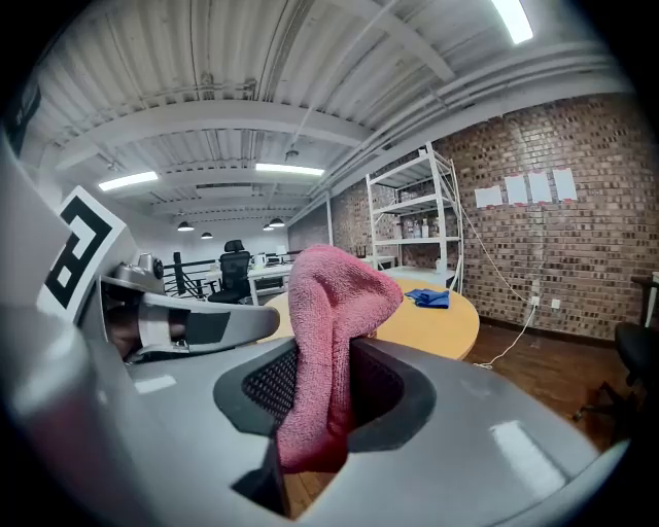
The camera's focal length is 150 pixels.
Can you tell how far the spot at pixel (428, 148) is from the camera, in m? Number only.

1.17

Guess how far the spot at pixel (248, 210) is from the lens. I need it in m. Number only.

4.61

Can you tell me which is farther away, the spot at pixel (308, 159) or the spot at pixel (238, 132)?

spot at pixel (308, 159)

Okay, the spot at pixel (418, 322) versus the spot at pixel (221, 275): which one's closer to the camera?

spot at pixel (418, 322)

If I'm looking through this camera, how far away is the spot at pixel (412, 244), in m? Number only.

2.17

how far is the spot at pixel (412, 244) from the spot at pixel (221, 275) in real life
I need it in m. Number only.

2.92

